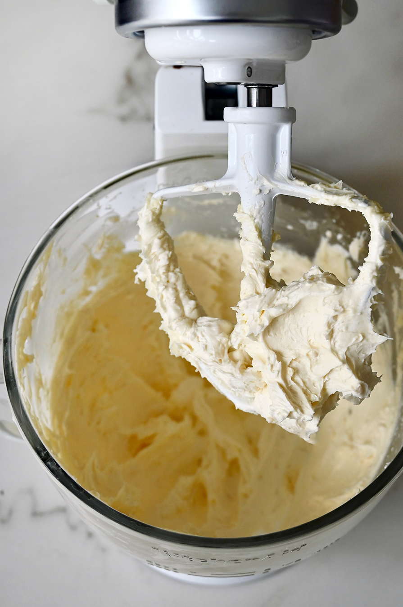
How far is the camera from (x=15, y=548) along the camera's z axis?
0.60 meters

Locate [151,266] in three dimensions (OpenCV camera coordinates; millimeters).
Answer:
(-47, -34, 468)

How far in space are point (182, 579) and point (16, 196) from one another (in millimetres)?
573

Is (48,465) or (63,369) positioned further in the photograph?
(63,369)

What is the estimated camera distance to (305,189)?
0.37m

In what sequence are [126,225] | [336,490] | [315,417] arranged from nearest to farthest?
[315,417] < [336,490] < [126,225]

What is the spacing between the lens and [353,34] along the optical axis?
2.49ft

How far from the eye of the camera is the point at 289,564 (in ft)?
1.56

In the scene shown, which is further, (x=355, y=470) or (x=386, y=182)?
(x=386, y=182)

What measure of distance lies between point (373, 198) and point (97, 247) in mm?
396

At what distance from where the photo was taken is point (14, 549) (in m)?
0.60

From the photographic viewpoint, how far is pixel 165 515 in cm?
57

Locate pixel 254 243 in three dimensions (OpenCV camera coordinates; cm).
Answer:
(4, -5, 41)

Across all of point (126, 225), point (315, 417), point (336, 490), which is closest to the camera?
point (315, 417)

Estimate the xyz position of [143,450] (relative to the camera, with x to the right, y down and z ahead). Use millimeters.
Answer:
(-69, 177, 610)

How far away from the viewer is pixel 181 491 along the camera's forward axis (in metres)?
0.59

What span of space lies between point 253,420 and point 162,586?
0.22m

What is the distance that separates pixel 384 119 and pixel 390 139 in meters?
0.03

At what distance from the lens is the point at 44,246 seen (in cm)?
57

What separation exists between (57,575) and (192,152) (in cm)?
53

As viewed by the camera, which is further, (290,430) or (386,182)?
(386,182)

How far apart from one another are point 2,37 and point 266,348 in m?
0.69

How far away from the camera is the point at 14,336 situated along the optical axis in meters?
0.52
